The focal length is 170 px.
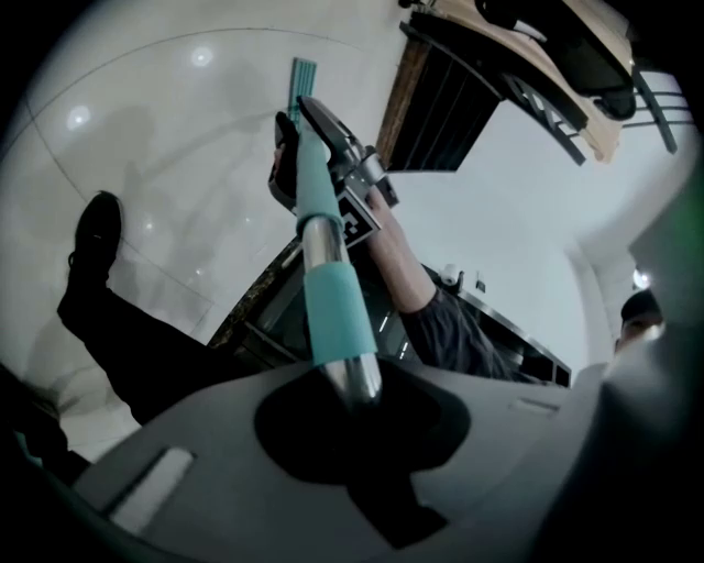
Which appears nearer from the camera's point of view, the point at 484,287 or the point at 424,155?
the point at 484,287

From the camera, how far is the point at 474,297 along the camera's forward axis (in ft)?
3.056

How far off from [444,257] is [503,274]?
58.9 centimetres

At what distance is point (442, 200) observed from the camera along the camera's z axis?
1306 mm

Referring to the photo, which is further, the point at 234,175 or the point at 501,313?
the point at 501,313

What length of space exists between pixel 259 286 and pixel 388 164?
55.97 inches

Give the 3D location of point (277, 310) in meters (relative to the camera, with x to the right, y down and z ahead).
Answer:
(-0.438, 0.171, 0.912)

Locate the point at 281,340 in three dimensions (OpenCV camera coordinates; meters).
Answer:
(-0.390, 0.320, 0.831)

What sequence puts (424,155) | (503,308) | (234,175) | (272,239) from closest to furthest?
(234,175), (272,239), (503,308), (424,155)

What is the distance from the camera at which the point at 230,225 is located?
536 millimetres

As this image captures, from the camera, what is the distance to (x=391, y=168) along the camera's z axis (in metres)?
1.343

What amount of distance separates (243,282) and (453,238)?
1418 millimetres

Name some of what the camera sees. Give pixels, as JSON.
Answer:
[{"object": "teal grip sleeve", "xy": [333, 313]}]

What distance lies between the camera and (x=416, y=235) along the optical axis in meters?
1.101

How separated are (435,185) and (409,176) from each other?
263 mm

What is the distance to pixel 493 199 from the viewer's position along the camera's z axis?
1.366 m

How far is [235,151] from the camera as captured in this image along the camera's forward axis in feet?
1.287

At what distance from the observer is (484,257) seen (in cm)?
111.9
